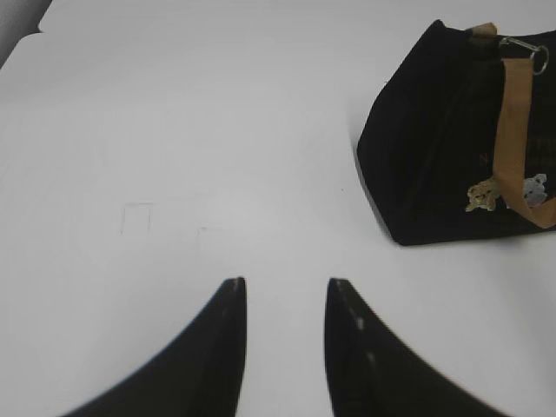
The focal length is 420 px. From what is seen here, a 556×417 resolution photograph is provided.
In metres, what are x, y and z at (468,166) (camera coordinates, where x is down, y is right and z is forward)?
(-0.026, 0.160, 0.365)

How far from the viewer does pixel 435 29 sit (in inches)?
13.26

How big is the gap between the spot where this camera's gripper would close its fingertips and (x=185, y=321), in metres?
0.270

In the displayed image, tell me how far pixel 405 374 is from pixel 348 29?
0.669 metres

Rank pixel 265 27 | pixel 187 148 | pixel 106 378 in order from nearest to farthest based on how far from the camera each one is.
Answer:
pixel 106 378 < pixel 187 148 < pixel 265 27

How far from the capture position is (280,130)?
515 mm

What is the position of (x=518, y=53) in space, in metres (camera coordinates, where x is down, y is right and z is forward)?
(-0.106, 0.175, 0.317)

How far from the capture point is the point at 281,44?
633mm

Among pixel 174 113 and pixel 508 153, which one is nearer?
pixel 508 153

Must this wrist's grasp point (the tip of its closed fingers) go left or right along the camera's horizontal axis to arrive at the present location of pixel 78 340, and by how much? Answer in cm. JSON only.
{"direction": "left", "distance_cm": 16.7}

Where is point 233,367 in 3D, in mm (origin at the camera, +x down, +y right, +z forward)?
(38, -10, 94)

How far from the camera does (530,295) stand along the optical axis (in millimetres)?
400

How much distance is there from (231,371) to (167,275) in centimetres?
31.4

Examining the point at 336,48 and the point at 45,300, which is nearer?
the point at 45,300

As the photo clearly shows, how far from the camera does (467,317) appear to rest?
0.382 meters

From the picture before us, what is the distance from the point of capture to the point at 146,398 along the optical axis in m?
0.065

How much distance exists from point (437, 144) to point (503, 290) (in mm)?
159

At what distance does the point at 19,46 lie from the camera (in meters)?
0.595

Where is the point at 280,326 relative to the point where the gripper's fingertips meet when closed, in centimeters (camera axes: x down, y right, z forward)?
(7.9, -0.3, 24.6)

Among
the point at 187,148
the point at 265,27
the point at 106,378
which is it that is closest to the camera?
the point at 106,378

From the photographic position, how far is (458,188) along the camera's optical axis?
1.251 ft

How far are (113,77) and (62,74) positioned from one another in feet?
0.213

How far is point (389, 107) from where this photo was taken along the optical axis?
15.75 inches

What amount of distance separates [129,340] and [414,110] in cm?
30.6

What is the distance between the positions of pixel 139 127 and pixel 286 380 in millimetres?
329

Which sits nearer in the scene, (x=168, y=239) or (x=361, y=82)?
(x=168, y=239)

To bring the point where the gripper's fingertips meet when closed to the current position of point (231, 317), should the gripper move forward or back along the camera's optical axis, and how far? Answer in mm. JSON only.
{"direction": "back", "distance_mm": 27}
